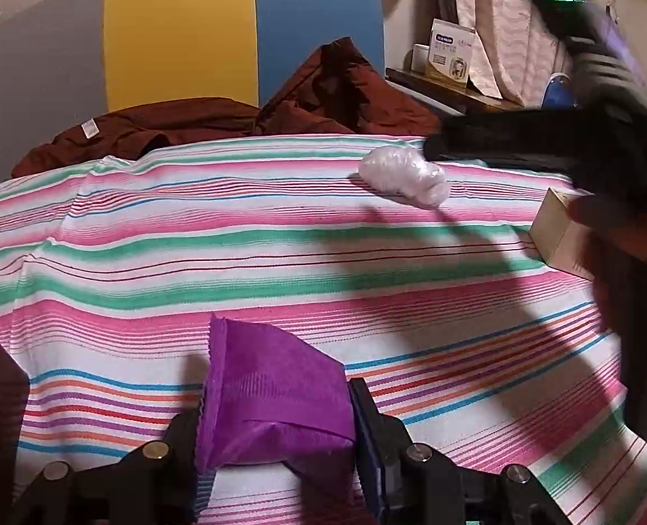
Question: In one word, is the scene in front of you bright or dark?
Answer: Bright

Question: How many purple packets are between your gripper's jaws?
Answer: There is one purple packet between the jaws.

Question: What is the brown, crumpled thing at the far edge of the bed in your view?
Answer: It is a piece of brown fabric, possibly a garment or blanket, with a small white tag.

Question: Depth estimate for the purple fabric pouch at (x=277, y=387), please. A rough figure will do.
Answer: 0.09 m

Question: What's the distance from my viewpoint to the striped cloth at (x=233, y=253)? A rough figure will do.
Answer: 0.18 m

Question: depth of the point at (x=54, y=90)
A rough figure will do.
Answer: 0.55 m

